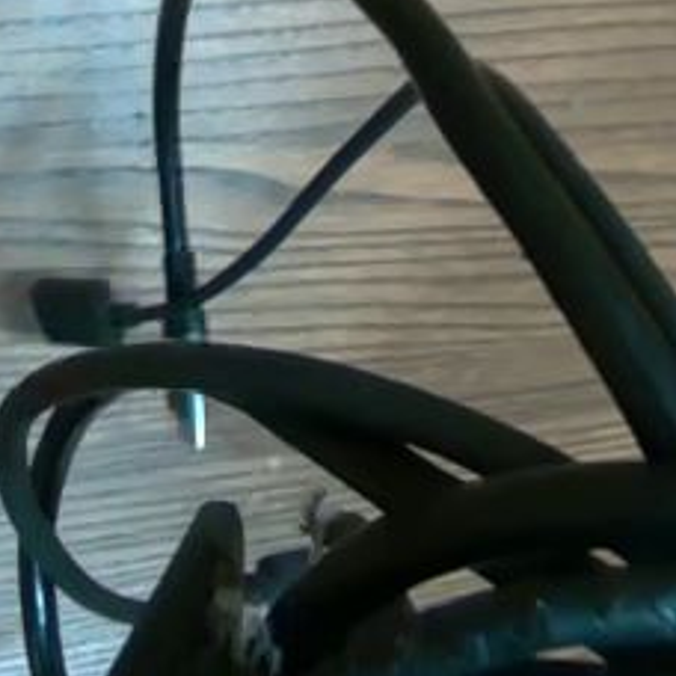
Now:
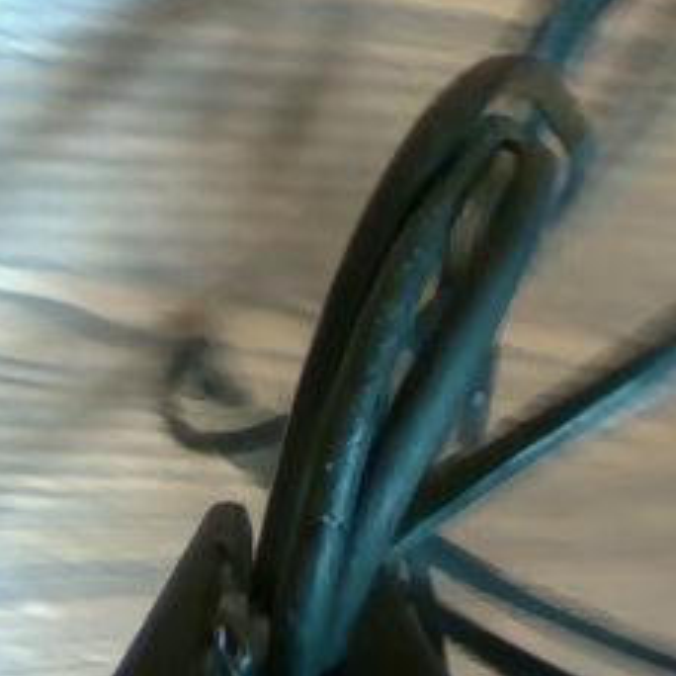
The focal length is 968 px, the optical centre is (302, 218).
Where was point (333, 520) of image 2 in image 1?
on the gripper
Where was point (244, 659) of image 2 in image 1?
on the gripper
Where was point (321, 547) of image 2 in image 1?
on the gripper
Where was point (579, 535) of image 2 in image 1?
out of view
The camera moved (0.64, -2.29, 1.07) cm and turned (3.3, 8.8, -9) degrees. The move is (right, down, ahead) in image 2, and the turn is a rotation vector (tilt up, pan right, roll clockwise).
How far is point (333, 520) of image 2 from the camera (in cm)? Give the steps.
Match in image 1: it moves with the camera, so can't triangulate
Estimated depth ≈ 8.1 cm
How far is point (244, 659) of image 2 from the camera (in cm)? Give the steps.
Match in image 1: it moves with the camera, so can't triangulate
Estimated depth ≈ 7.0 cm
